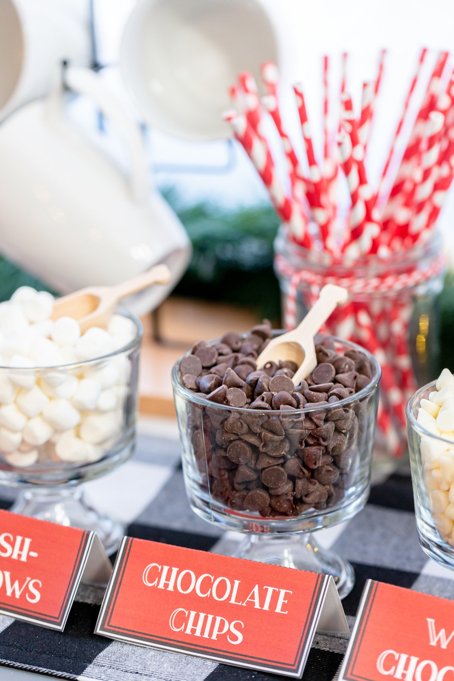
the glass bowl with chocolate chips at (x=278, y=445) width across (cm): 8.6
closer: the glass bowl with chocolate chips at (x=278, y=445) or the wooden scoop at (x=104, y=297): glass bowl with chocolate chips
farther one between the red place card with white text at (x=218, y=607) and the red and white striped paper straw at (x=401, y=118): red and white striped paper straw
